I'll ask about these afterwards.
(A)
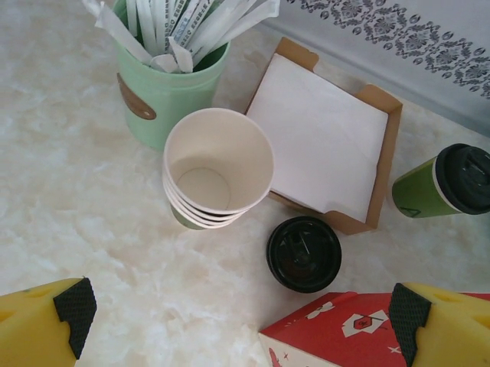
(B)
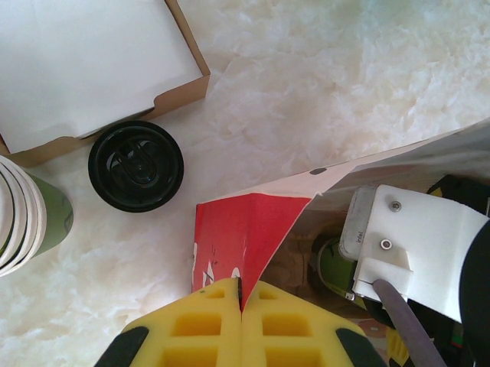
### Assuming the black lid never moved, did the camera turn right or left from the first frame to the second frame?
Right.

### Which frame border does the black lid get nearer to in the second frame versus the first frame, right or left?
Left.

